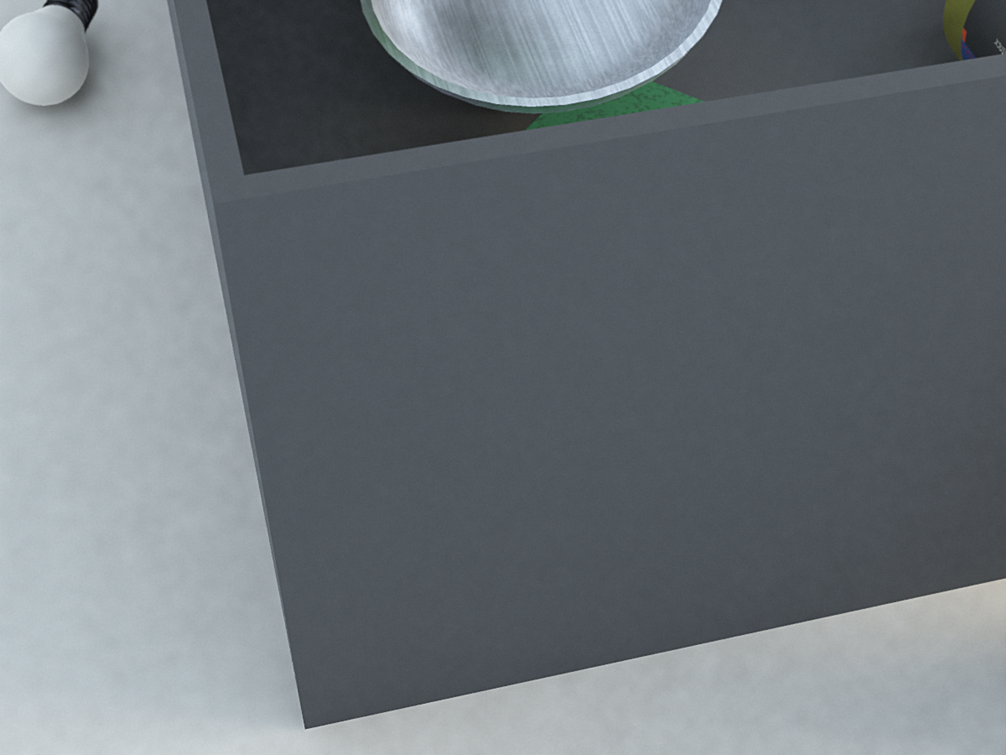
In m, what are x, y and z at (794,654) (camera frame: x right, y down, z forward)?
(0.074, 0.070, 0.417)

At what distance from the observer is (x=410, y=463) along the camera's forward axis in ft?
1.116

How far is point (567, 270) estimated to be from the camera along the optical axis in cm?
31.1

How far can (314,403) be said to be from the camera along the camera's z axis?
320mm

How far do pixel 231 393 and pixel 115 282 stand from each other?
2.45 inches

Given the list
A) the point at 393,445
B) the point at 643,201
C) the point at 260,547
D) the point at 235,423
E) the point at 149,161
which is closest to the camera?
the point at 643,201

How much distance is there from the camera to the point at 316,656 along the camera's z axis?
1.253ft

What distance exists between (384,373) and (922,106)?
0.370 ft

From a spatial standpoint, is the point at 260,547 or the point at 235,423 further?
the point at 235,423

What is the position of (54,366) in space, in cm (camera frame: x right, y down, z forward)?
(-13.3, -0.3, 48.7)

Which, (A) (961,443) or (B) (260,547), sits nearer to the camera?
(A) (961,443)

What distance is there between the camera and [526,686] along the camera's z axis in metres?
0.411

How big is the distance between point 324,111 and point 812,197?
284 mm

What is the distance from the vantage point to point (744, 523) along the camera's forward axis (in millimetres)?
386

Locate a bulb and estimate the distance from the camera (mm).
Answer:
(47, 51), 549 mm

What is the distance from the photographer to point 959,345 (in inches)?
14.04

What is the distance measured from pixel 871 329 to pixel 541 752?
133 mm

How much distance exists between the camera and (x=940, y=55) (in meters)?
0.584
